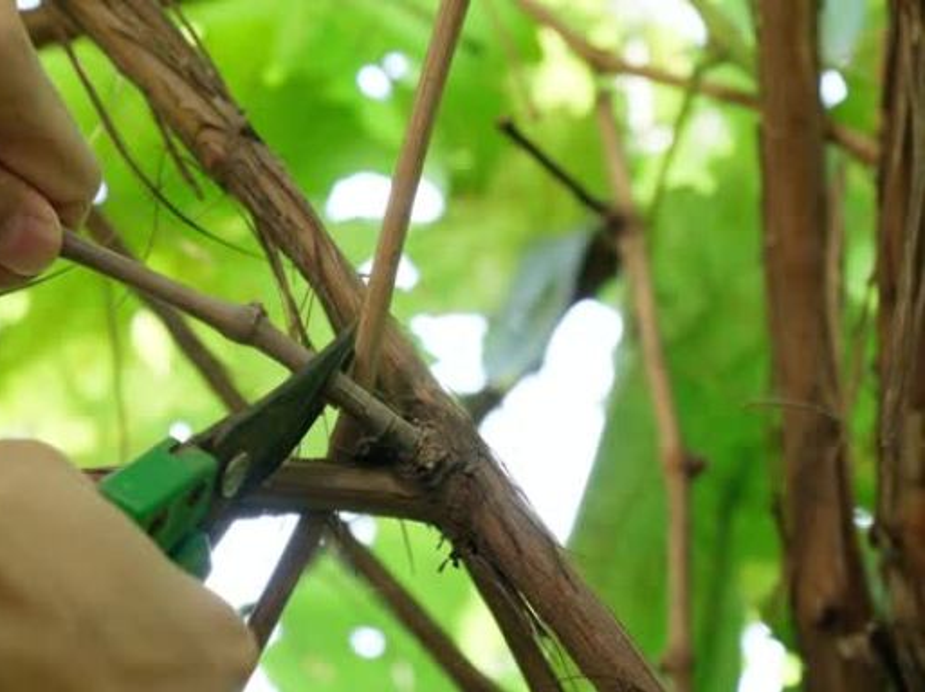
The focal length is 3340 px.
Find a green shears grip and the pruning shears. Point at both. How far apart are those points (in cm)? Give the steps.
Green shears grip: pixel (168, 500), depth ≈ 97.2 cm
Pruning shears: pixel (220, 462), depth ≈ 100.7 cm
Gap in the image plane ≈ 1.7 cm
Depth gap = 100.7 - 97.2 = 3.5 cm
Straight-line distance = sqrt(gap in the image plane^2 + depth gap^2) = sqrt(1.7^2 + 3.5^2) = 3.9 cm
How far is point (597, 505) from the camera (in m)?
1.561
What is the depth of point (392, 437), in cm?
106.3
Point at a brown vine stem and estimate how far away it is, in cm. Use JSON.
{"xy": [242, 332], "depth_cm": 109.3}
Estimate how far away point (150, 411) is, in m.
1.688
